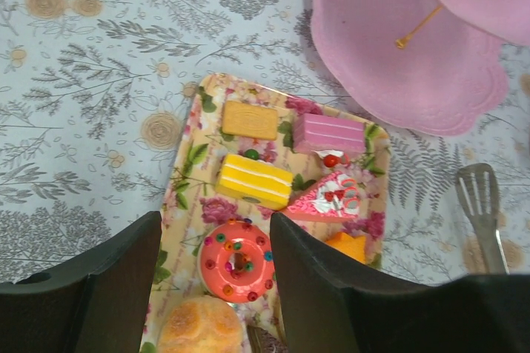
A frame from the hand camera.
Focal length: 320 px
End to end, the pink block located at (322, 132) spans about 71 millimeters.
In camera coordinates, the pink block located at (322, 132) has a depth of 309 millimeters.
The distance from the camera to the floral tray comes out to 295 millimeters.
